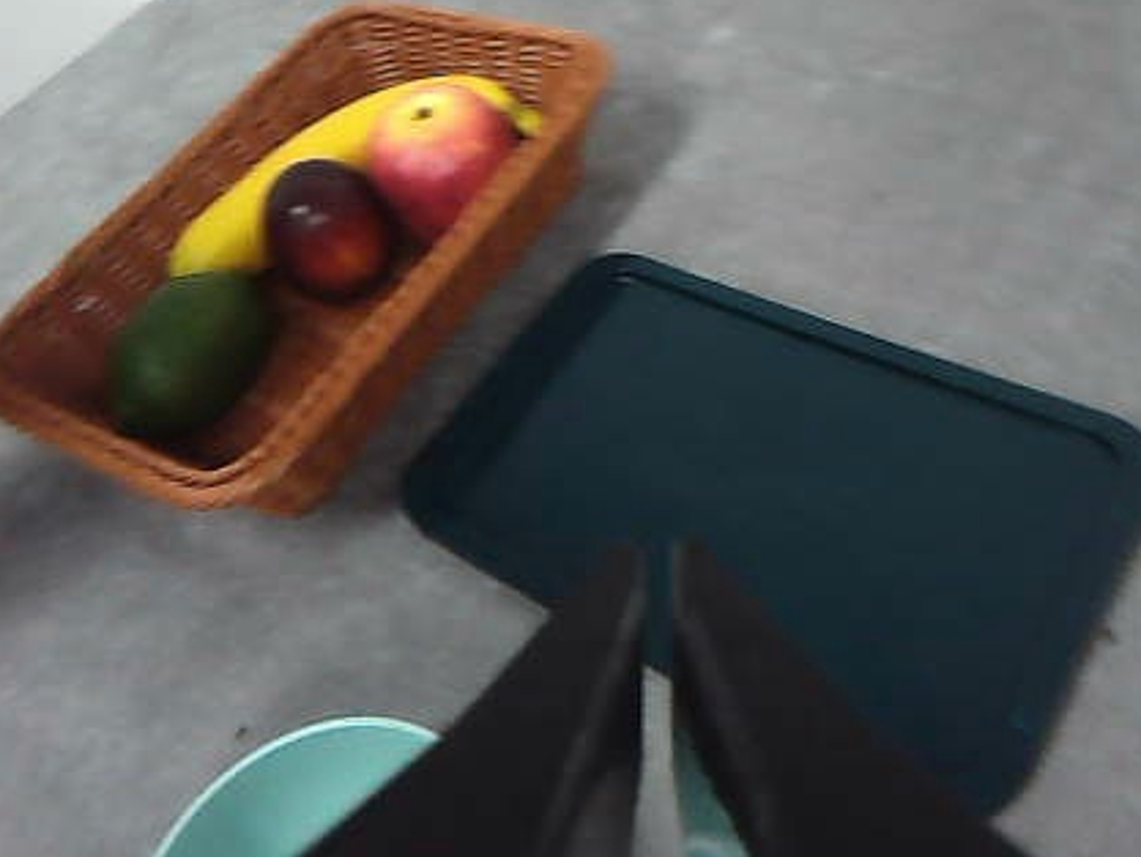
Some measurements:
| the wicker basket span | 29.7 centimeters |
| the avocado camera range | 55.2 centimeters |
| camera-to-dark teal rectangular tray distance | 45.7 centimeters |
